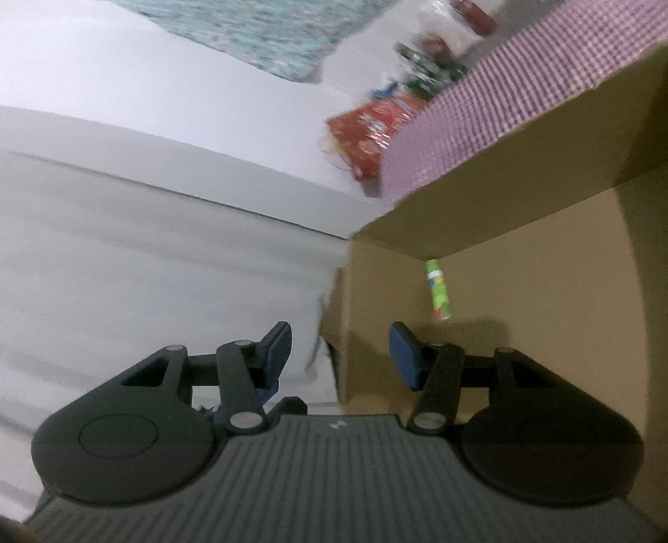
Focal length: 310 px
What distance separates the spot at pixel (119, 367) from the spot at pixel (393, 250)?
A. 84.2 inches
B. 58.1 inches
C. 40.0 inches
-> C
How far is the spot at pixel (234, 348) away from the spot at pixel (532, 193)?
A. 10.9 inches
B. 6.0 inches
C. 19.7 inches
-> A
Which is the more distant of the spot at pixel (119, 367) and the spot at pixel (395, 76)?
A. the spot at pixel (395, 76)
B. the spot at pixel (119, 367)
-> A
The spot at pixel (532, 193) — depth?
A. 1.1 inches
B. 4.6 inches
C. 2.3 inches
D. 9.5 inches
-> D
